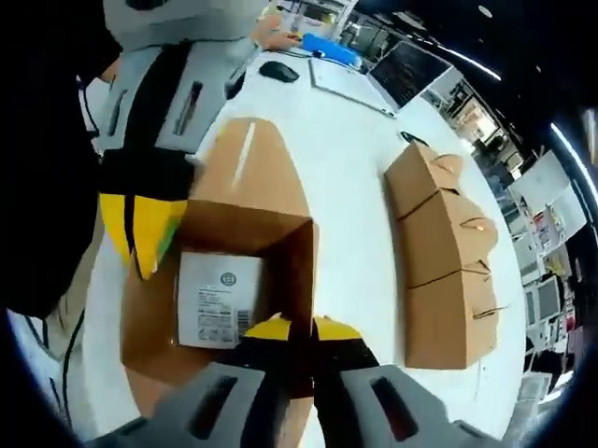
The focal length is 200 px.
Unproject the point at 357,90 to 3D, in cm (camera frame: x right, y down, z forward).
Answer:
(16.3, -40.4, 46.7)

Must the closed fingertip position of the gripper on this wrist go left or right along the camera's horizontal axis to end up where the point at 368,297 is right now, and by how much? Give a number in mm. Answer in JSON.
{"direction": "right", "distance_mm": 59}

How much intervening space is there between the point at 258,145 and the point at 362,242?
0.156 meters

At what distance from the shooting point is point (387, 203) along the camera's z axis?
269mm

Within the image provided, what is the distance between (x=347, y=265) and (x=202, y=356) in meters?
0.163

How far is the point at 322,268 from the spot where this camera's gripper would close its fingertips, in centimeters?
6.6

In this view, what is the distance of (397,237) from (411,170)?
97mm

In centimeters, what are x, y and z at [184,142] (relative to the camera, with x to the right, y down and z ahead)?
(-5.0, -3.6, 6.8)

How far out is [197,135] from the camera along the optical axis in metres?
0.069

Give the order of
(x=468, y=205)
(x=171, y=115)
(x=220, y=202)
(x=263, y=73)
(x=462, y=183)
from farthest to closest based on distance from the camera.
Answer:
(x=462, y=183) > (x=263, y=73) > (x=468, y=205) > (x=220, y=202) > (x=171, y=115)

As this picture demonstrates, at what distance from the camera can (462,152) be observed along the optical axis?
2.233ft

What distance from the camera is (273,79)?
1.201 feet

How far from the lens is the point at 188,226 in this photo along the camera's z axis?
11.9cm

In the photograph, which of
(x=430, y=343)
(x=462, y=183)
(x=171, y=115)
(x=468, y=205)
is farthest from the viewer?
(x=462, y=183)

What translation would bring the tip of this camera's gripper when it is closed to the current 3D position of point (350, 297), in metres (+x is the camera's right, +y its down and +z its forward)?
(0.038, 0.017, 0.058)

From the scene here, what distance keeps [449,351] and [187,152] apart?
0.243m

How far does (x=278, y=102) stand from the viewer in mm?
316

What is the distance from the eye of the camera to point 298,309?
10.7cm

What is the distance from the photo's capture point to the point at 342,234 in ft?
0.715

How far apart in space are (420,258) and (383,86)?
61.2 centimetres

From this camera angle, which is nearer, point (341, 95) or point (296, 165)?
point (296, 165)

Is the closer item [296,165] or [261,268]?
[261,268]

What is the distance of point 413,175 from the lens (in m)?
0.233

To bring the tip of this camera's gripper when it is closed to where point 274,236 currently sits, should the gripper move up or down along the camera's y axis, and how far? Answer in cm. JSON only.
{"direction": "up", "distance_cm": 4.8}

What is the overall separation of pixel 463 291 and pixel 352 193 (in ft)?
0.598

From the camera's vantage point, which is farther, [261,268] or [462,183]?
[462,183]

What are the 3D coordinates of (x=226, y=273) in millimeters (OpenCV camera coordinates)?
(-62, 39, 150)
